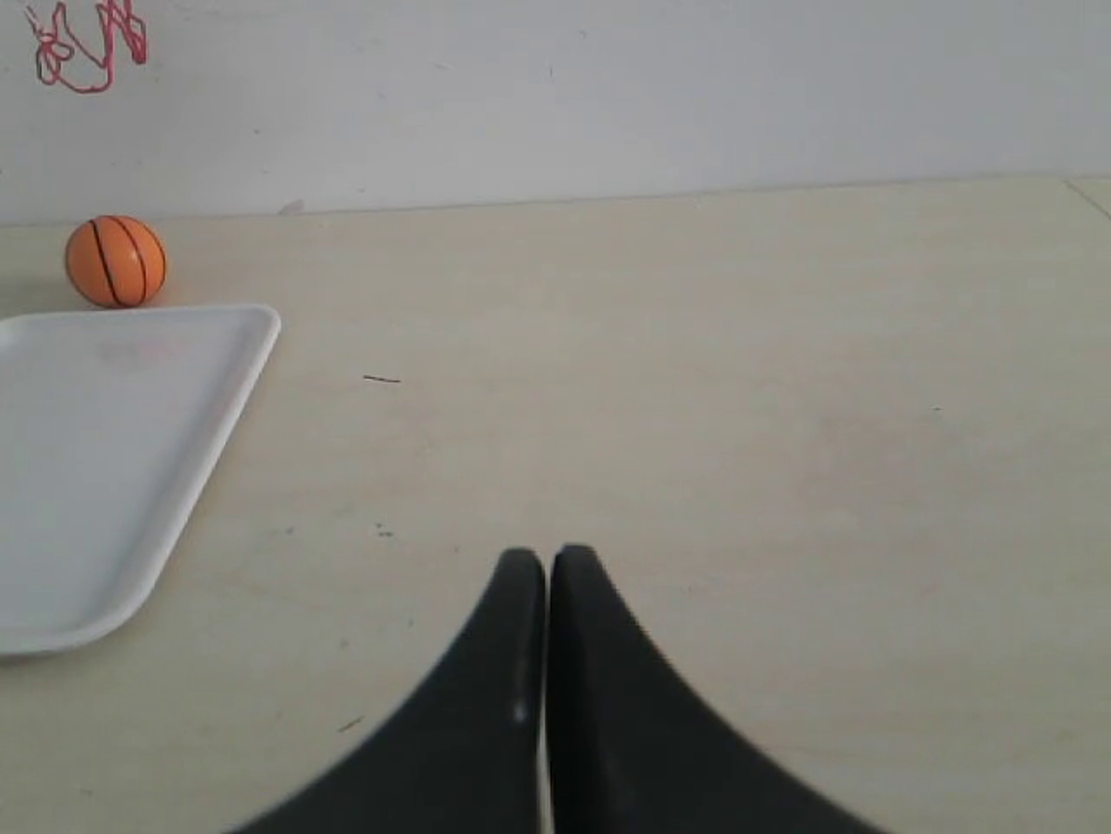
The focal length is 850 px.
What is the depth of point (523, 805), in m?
0.063
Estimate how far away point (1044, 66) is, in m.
0.616
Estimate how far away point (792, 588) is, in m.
0.349
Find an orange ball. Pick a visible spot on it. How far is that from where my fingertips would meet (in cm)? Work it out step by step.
Where the fingertips would meet: pixel (549, 609), depth ≈ 12.0 cm
Orange ball: pixel (117, 264), depth ≈ 54.5 cm
Ahead = object depth − fingertip depth = 54.5 − 12.0 = 42.5 cm
Right of the fingertips ≈ -27.5 cm
Down from the fingertips ≈ -10.6 cm
Distance = √(ahead² + right² + down²) = √(42.5² + (-27.5)² + (-10.6)²) = 51.7 cm
